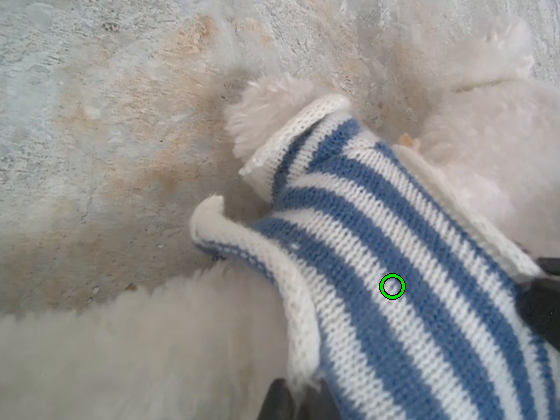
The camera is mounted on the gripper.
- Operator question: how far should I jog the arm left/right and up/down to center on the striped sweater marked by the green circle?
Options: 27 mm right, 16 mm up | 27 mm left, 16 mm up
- 27 mm right, 16 mm up
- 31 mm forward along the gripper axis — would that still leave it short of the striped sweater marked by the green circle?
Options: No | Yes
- No
